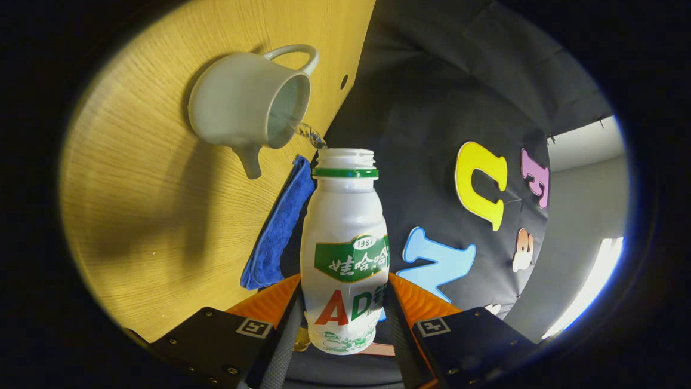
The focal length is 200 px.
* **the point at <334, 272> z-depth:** 9.3 centimetres
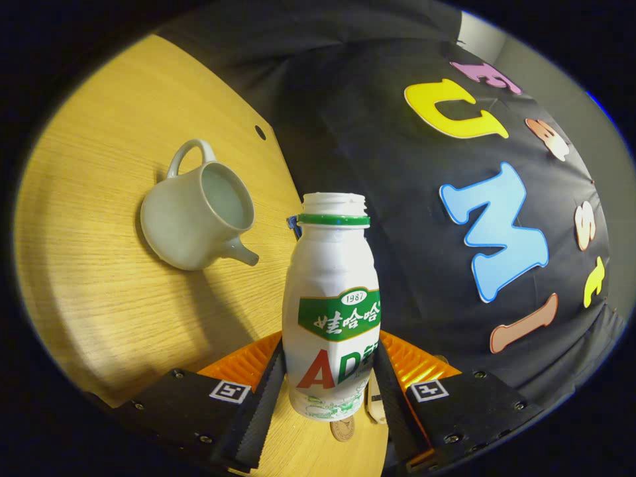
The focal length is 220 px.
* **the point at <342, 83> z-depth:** 49.2 centimetres
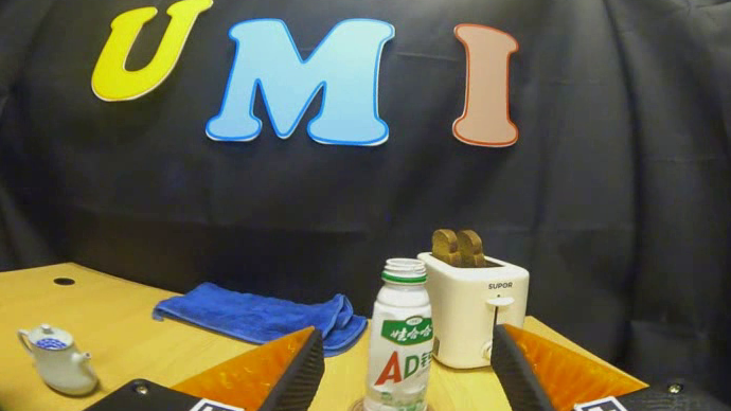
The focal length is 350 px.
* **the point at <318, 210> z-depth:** 60.6 centimetres
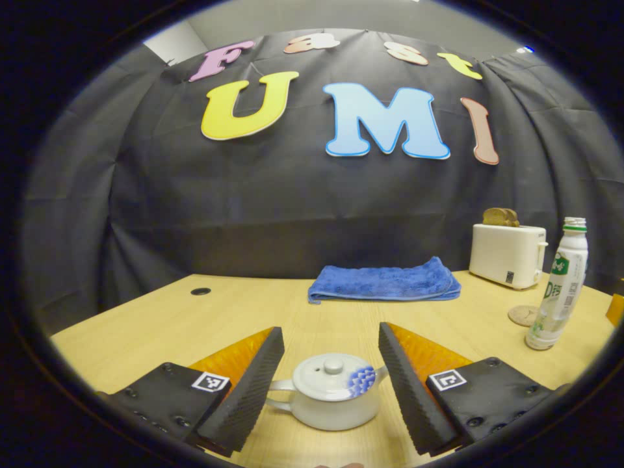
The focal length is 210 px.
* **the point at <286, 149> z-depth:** 54.0 centimetres
